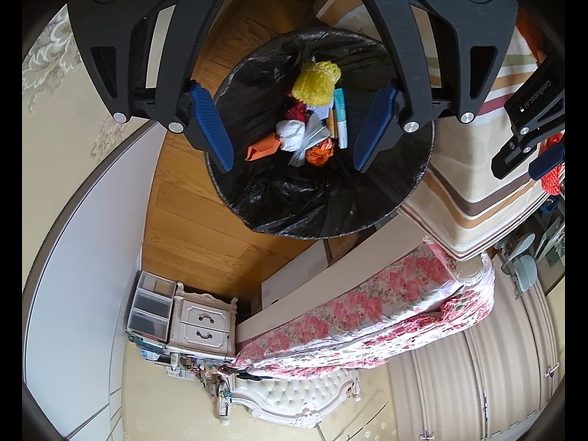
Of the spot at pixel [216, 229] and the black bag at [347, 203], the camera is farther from the spot at pixel [216, 229].
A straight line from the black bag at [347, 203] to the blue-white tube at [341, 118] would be 12.9 centimetres long.
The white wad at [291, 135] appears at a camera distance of 26.6 centimetres.
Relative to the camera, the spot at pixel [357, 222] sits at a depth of 30.5 centimetres.
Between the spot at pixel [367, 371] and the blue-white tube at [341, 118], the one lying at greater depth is the spot at pixel [367, 371].
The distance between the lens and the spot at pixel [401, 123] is 6.7 centimetres.
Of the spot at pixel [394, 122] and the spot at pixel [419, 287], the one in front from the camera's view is the spot at pixel [394, 122].
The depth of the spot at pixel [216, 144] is 9.1 centimetres.
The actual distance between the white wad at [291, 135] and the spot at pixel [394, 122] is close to 21.7 centimetres.
